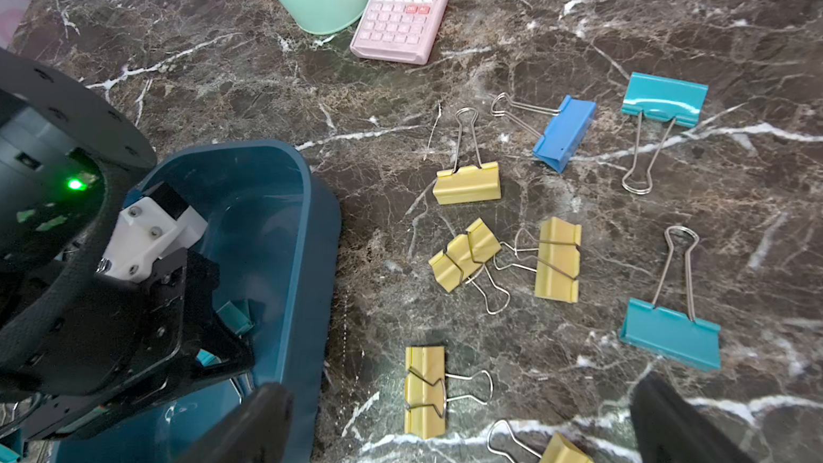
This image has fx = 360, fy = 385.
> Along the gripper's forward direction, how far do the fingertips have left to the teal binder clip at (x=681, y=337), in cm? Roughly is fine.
10 centimeters or so.
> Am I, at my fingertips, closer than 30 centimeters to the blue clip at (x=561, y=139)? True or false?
true
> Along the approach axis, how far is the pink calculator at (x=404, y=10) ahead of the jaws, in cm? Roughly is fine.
32 centimeters forward.
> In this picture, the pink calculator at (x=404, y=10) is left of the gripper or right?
Easy: left.
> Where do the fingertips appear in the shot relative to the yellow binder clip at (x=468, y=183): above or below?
The fingertips appear below the yellow binder clip at (x=468, y=183) in the shot.
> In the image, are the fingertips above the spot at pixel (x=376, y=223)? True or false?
False.
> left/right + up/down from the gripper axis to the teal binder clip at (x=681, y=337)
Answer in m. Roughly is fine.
Move 0.13 meters right and 0.08 meters down.
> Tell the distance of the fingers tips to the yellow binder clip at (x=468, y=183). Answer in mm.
Approximately 189 millimeters.
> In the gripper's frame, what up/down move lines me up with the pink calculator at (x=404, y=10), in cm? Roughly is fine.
It's 9 centimeters up.
